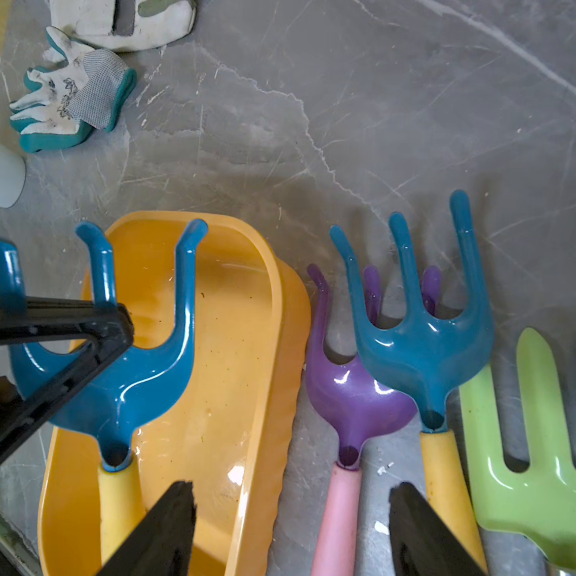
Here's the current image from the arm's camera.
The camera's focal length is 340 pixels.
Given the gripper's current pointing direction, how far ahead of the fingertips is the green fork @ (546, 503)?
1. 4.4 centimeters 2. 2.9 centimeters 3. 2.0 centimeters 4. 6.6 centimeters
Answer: 1.
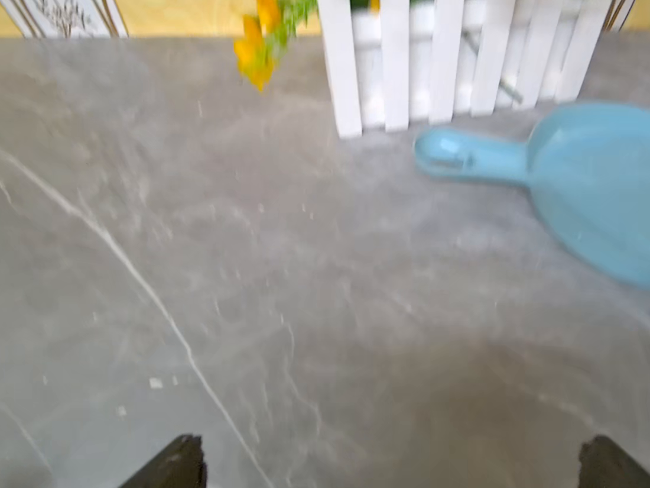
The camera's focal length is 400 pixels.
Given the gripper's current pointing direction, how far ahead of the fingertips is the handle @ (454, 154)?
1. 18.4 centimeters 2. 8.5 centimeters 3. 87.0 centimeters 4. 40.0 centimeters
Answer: 1.
